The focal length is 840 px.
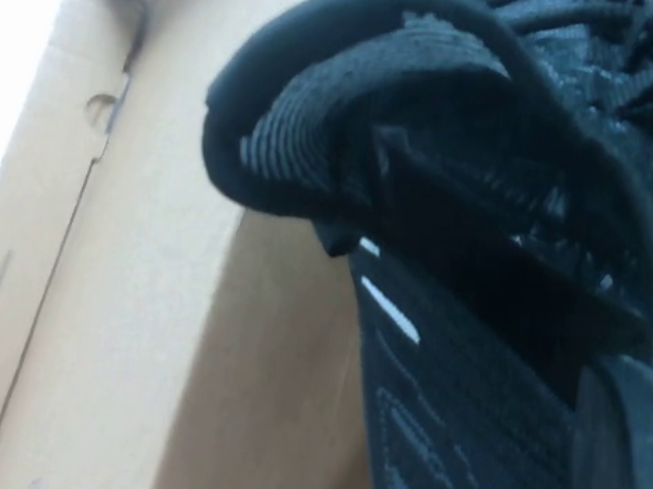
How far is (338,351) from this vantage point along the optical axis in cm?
29.2

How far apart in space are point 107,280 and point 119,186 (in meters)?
0.06

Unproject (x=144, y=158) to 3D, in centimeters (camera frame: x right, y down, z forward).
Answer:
(-7.5, -3.6, 35.1)

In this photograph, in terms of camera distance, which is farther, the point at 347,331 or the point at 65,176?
the point at 65,176

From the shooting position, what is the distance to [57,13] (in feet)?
1.38

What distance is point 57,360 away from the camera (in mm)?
349

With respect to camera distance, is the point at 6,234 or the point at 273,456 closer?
the point at 273,456

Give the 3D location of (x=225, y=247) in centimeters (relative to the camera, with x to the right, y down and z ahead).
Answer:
(-2.9, 0.1, 24.0)

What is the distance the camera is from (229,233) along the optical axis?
24.2cm

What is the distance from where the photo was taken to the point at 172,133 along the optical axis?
327 millimetres

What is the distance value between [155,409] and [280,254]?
0.06 metres

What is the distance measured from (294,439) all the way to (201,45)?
0.16 m

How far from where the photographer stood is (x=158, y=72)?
0.38 m

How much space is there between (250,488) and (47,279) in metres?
0.21

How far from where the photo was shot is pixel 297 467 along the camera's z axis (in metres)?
0.27

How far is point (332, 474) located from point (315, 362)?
4.4 centimetres

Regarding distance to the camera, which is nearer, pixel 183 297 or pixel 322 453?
pixel 183 297

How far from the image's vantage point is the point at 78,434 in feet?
0.94

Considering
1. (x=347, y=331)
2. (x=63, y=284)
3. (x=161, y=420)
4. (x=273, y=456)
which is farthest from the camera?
(x=63, y=284)

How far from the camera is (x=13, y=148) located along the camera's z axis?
0.40 metres

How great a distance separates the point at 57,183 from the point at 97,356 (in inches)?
5.84

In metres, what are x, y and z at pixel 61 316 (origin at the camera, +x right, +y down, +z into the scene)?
(-0.116, 0.032, 0.373)

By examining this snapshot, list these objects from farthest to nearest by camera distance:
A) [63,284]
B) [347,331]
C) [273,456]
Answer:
[63,284]
[347,331]
[273,456]
